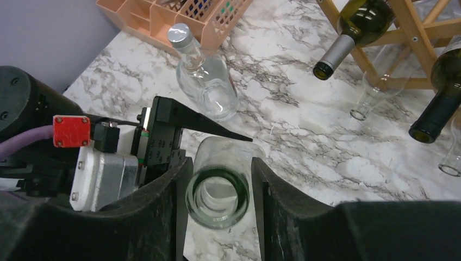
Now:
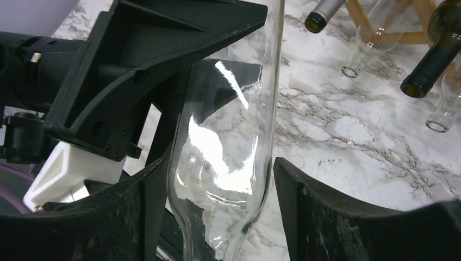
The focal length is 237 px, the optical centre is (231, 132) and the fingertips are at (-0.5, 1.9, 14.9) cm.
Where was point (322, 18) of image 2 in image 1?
[328, 67]
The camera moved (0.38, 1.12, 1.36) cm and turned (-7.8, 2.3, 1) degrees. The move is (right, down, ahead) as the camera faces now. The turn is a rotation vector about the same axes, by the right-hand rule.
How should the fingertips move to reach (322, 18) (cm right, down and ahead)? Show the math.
In image 1: (328, 67)
Lens distortion: small, but the shift is too small to rely on once the turn is undone
Depth by eye ≈ 31.1 cm
Right of the camera = (x - centre x) × depth / focal length = (322 - 231) × 31.1 / 237 = 11.9 cm
Down from the camera = (y - centre y) × depth / focal length = (18 - 132) × 31.1 / 237 = -15.0 cm
Offset = (right, down, depth) - fingertips = (11.9, -15.0, 31.1) - (-0.5, 1.9, 14.9) = (12.4, -16.9, 16.2) cm
Is that point where the fingertips would close? no
